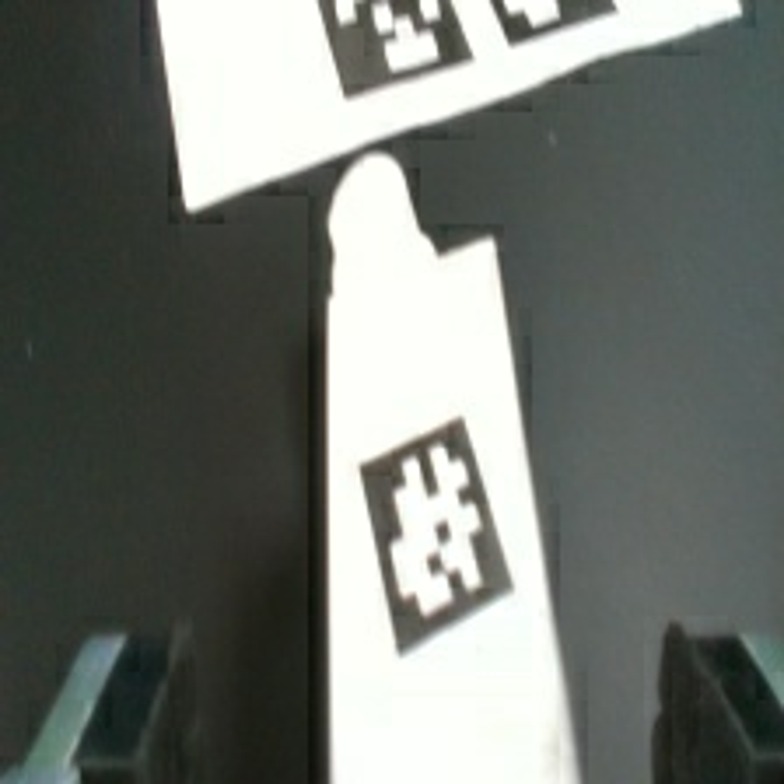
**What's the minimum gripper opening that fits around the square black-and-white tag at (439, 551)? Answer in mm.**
19 mm

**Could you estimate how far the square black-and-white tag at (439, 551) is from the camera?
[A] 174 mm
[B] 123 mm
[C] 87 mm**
C

